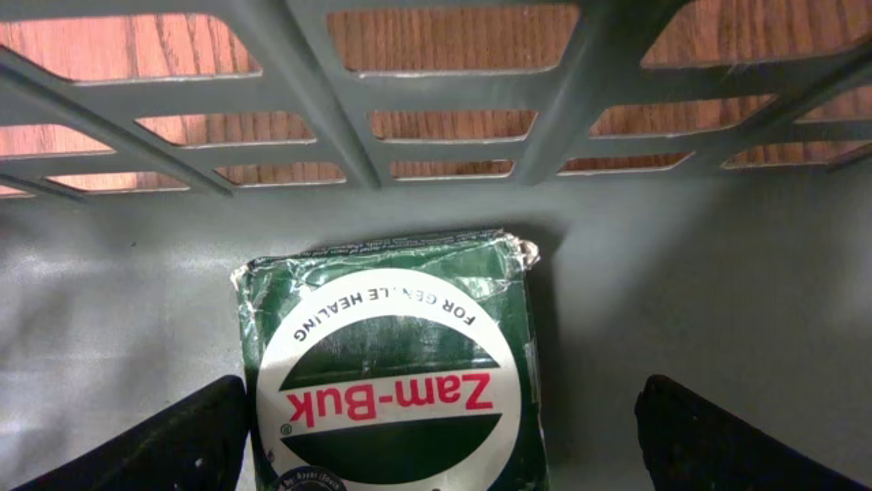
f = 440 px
Q1. Can you tell me how I should move the hand, sideways, vertically and forward or back, to get to the dark green Zam-Buk box at (388, 347)? Reply in plain English.
A1. Your fingertips get to the dark green Zam-Buk box at (388, 347) if you move the hand 1.0 centimetres to the left, 1.2 centimetres up and 0.4 centimetres forward.

